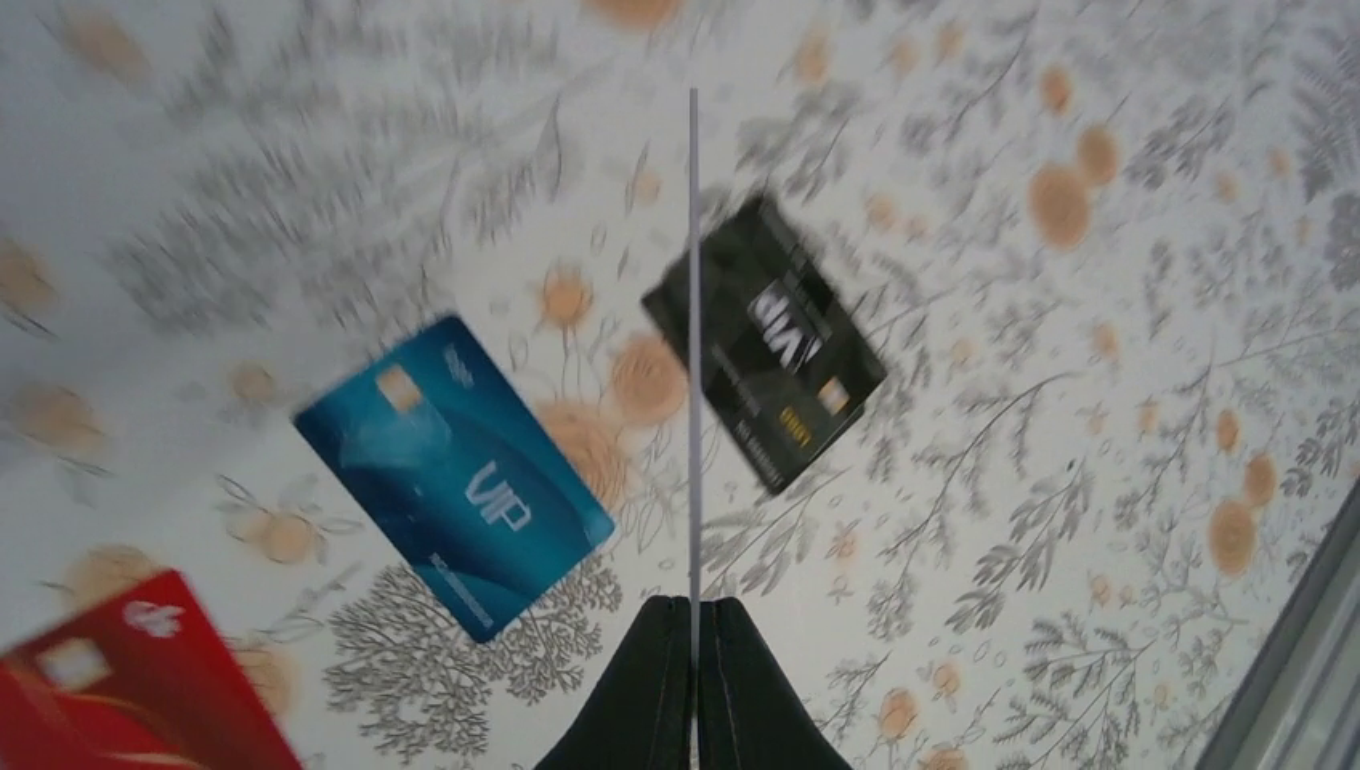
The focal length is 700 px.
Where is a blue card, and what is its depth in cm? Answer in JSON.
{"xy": [432, 441], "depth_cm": 20.1}
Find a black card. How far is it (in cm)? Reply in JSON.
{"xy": [791, 364], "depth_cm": 25.3}
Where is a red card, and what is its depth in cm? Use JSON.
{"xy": [129, 697], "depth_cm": 16.9}
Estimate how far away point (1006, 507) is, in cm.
29.5
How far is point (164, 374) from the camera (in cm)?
17.6
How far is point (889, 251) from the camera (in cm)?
27.6
